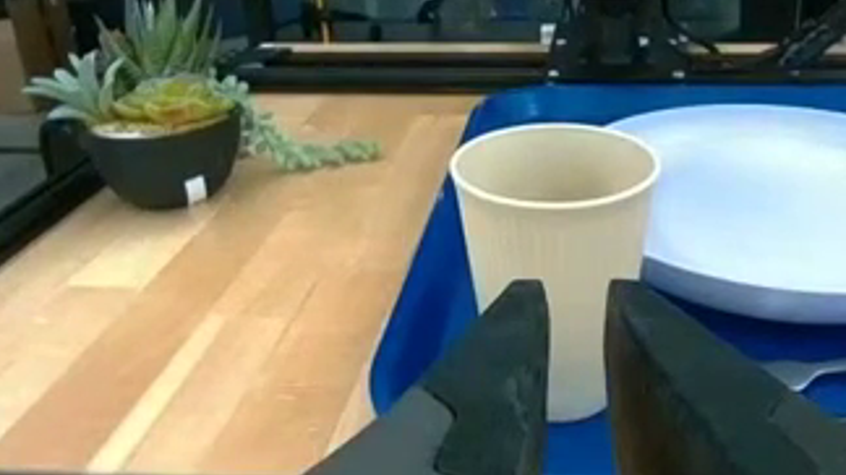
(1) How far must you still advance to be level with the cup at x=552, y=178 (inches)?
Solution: About 9.6 inches along the axis.
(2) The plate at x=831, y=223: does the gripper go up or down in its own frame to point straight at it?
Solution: It's down in the gripper's frame.
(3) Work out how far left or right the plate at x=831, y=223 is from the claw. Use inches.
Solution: Just about 7.3 inches to the right.
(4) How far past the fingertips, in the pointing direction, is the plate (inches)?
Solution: It's 14.0 inches.
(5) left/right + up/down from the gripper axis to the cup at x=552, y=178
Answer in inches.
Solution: The gripper should go 0.6 inches to the right and 2.8 inches down.
